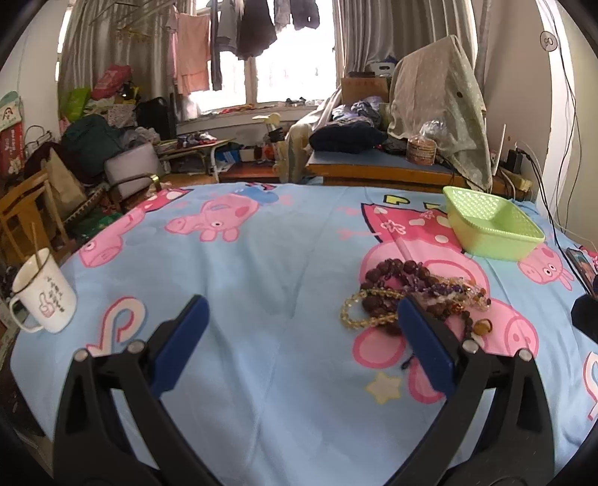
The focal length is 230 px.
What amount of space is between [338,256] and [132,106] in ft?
8.225

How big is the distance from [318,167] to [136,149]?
4.864 feet

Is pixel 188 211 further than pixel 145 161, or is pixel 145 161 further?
pixel 145 161

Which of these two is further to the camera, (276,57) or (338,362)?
(276,57)

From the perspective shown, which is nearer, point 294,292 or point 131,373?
point 131,373

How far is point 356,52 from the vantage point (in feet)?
4.194

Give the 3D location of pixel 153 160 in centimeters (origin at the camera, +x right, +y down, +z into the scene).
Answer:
(-113.3, -57.2, 141.8)

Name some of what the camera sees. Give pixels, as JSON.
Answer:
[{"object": "mug", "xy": [43, 295]}]

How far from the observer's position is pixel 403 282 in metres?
0.238

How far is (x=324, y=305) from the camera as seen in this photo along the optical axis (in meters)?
0.218

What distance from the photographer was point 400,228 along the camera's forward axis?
0.338m

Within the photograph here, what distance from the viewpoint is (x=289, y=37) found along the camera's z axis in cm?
141.5

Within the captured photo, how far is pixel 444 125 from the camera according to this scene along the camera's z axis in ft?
1.570

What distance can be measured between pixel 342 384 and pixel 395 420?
0.173 ft

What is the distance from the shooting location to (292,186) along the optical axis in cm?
50.2

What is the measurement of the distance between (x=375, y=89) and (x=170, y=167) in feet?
5.582

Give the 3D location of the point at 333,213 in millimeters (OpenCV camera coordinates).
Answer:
(51, -38, 386)

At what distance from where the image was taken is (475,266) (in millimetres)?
247
